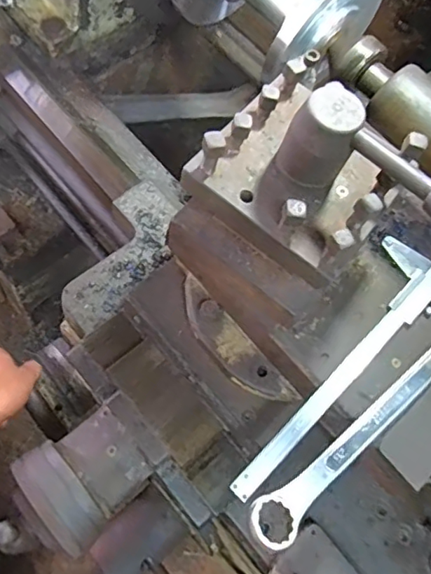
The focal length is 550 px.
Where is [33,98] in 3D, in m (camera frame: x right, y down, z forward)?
(-0.251, -0.260, 0.727)

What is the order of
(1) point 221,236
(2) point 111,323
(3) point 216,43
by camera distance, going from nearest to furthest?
(1) point 221,236, (2) point 111,323, (3) point 216,43

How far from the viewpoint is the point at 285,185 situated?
16.58 inches

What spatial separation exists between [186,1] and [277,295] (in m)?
0.358

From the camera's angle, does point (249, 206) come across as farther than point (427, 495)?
No

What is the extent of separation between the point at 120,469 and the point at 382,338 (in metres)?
0.272

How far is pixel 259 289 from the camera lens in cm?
48.0

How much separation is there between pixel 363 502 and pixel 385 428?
139mm

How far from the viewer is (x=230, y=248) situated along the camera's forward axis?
0.480 meters

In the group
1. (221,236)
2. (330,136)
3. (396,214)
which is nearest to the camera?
(330,136)

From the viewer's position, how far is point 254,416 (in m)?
0.535

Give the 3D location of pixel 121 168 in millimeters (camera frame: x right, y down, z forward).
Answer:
(-127, -161, 728)

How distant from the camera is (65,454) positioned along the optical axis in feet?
1.736

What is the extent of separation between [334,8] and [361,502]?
48.6cm

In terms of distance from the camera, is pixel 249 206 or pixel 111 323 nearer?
pixel 249 206

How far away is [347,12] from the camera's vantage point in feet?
1.733

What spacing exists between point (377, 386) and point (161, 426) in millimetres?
207

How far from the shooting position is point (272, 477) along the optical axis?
44.6cm

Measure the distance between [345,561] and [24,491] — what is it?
11.89 inches

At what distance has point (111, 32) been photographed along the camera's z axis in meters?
0.816

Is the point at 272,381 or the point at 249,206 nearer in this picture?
the point at 249,206

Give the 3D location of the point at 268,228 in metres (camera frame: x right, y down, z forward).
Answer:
(0.039, -0.044, 0.406)

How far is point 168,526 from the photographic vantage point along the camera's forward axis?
0.681m
